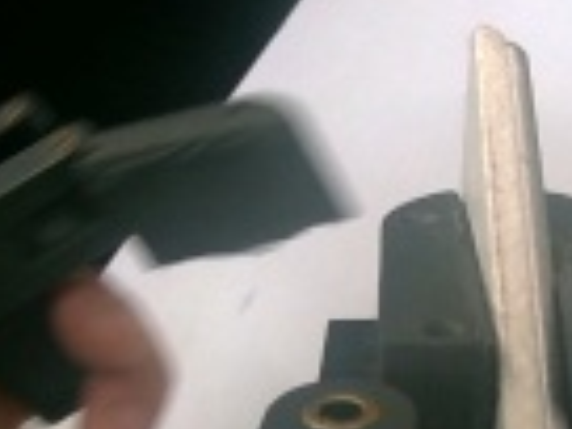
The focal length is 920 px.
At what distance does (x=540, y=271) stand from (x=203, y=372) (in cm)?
26.2

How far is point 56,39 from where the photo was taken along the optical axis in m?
0.818

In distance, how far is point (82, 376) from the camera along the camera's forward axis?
6.59 inches

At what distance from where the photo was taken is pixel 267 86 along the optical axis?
17.96 inches

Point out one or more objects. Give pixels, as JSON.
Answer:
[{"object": "card", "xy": [506, 199]}]

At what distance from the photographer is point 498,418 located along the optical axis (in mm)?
83

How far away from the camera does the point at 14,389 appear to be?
16.8 centimetres

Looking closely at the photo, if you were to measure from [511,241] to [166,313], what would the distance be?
0.314 metres

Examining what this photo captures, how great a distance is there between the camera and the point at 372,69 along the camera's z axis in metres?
0.376

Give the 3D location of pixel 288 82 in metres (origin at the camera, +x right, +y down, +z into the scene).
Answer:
(0.003, -0.061, 0.438)

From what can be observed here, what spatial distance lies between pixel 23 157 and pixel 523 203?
0.294 ft

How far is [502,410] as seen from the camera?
0.273 ft

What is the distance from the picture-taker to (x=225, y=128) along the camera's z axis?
5.53 inches

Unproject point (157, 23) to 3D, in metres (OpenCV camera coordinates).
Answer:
(-0.102, -0.158, 0.802)
